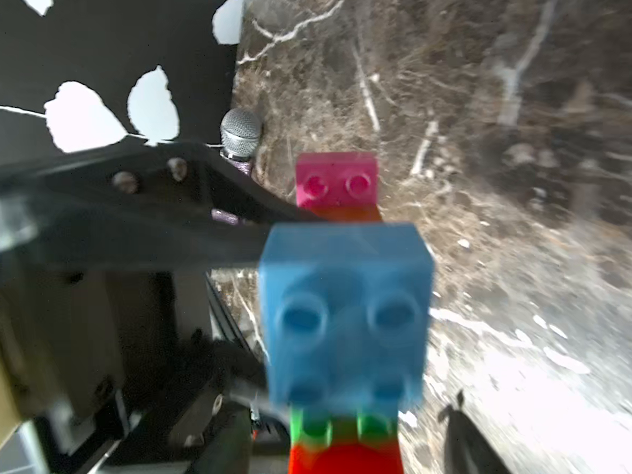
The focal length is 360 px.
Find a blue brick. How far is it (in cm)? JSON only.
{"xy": [343, 276], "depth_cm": 6.9}
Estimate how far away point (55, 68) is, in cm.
49.0
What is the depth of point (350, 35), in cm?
32.8
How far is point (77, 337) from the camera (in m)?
0.11
